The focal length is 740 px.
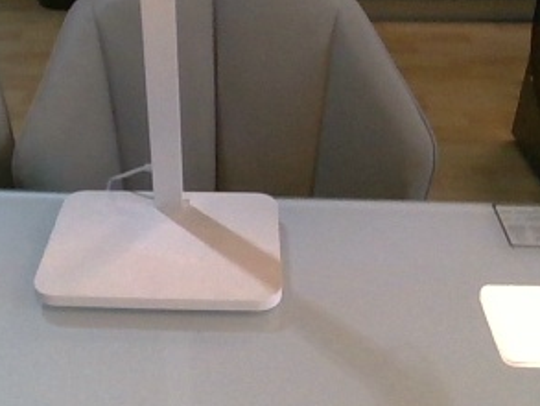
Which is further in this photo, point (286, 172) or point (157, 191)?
point (286, 172)

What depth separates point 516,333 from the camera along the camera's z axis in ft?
2.104

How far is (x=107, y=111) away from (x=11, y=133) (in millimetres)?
123

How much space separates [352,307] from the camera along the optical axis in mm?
660

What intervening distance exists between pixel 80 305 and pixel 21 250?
0.116 meters

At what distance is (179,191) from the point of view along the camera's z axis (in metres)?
0.715

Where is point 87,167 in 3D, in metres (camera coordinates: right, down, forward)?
(-0.223, -0.044, 0.881)

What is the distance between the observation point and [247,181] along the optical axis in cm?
99.7

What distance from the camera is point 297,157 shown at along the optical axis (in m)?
0.967

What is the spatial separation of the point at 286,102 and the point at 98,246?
1.206 feet

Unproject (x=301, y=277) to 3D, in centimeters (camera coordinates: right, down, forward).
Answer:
(2.8, 6.9, 69.0)

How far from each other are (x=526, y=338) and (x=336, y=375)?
0.169 metres

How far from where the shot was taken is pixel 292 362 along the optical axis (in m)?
0.602

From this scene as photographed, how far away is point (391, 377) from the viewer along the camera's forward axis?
1.950 feet

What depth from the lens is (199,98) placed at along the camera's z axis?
0.969 m

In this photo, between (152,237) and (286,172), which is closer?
(152,237)

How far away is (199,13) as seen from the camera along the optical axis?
0.931 m

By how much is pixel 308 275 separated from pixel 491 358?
0.173m

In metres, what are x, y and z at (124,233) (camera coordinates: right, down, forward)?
(-0.141, 0.029, 0.698)

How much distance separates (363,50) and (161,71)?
0.352 meters
